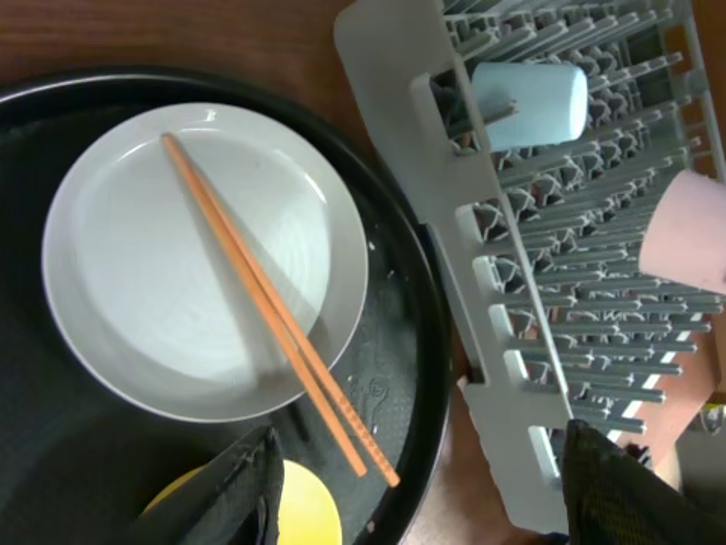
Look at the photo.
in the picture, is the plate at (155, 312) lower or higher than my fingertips Higher.
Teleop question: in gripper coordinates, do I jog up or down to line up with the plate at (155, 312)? Down.
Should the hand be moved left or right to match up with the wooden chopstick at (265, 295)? Left.
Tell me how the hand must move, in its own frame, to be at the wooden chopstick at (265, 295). 100mm left, then 75mm down, then 198mm forward.
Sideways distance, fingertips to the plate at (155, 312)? 154mm left.
